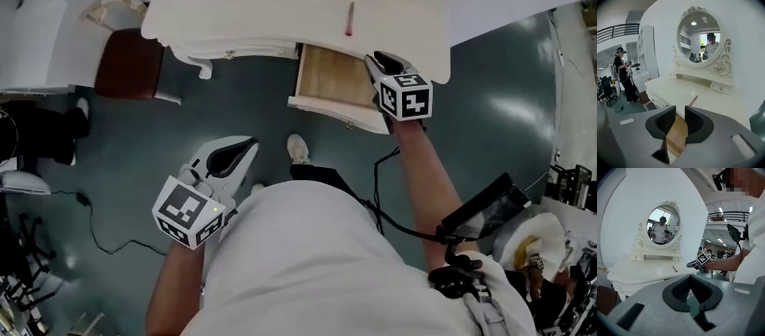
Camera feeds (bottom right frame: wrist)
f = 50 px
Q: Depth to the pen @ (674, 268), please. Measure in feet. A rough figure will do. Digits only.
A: 2
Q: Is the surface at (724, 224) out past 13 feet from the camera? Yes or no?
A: no
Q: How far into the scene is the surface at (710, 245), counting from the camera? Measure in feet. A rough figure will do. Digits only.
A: 17
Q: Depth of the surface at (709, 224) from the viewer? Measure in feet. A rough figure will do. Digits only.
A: 9
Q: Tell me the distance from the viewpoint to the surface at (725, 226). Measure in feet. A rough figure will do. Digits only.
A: 6
